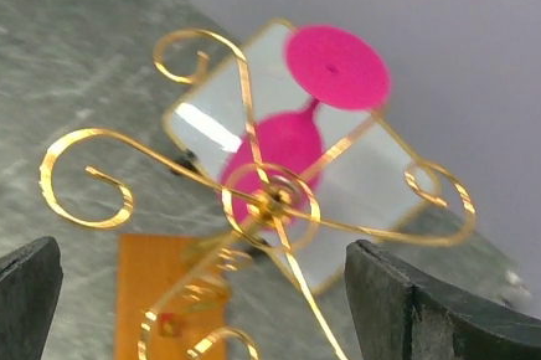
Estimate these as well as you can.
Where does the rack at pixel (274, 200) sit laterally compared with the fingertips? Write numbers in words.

Right thirty-three millimetres

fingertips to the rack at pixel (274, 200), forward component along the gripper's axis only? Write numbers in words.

Eighty-eight millimetres

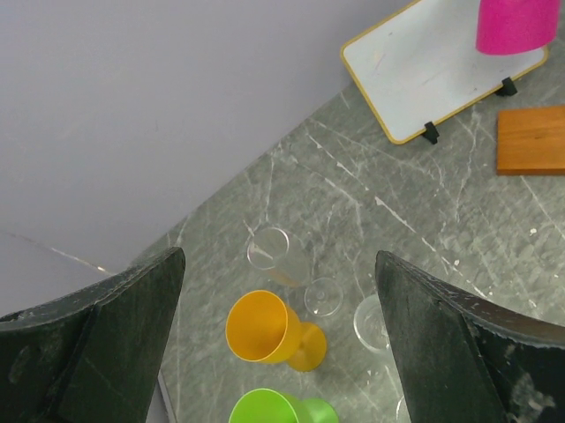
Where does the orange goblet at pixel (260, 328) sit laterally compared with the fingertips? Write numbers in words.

Left thirty-one millimetres

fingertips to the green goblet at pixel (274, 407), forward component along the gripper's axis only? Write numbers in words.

Five millimetres

